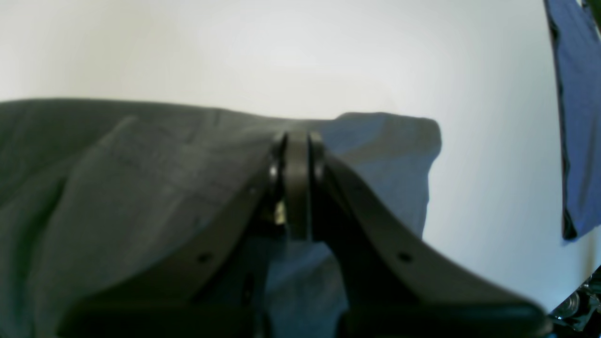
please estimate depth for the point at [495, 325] 4 cm
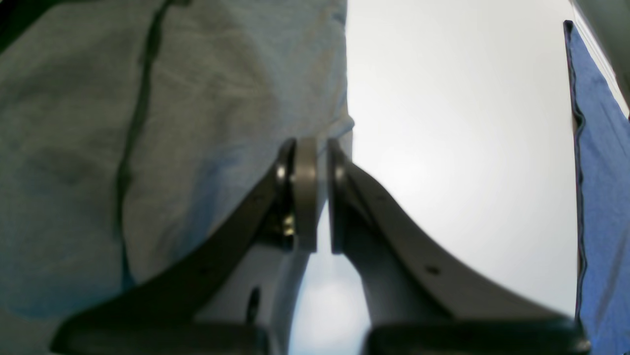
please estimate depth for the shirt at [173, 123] 11 cm
